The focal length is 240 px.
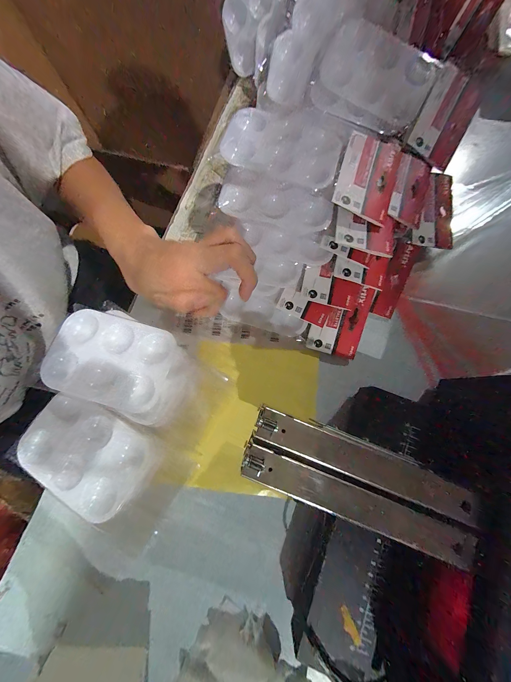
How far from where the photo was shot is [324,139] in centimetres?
26.7

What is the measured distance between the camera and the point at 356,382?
31.1cm

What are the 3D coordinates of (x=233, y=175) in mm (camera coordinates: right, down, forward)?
(-24, -185, 265)

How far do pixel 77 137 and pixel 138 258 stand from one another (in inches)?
6.63

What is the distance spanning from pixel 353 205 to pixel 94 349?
1.009ft

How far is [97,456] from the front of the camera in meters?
0.238

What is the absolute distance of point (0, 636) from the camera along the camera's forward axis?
259 mm

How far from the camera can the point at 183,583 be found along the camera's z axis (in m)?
0.266

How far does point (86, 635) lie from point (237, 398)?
0.297 m

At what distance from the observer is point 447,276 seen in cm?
33.6

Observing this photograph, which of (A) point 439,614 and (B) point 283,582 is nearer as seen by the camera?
(A) point 439,614

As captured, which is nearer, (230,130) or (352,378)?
(230,130)

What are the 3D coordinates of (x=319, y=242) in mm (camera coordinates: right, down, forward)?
(73, -113, 272)

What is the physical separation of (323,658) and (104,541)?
0.252 metres

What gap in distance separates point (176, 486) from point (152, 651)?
0.163 meters

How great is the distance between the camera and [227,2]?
0.355m

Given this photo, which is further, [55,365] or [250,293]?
[55,365]

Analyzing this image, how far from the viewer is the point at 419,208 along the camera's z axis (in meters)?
0.286

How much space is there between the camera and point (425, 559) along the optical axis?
211mm

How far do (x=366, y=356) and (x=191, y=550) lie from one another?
315 millimetres

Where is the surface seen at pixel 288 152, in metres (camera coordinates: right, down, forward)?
(0.035, -0.204, 0.257)
